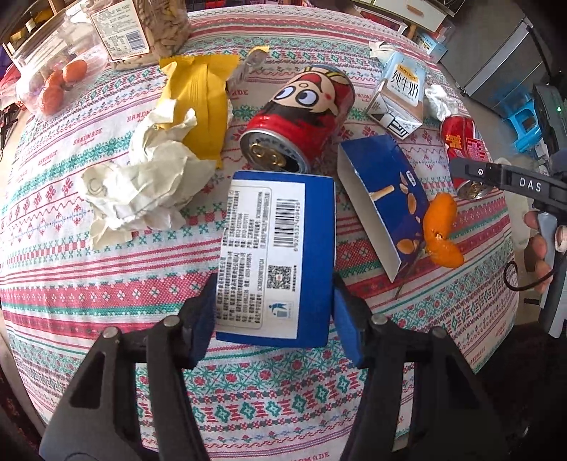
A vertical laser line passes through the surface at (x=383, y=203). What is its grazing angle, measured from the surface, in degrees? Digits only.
82
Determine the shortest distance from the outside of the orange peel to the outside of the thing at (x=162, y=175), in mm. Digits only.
131
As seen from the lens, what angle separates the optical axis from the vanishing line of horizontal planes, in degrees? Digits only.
75
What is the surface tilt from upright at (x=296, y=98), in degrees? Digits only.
78
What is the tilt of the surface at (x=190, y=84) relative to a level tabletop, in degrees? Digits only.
6
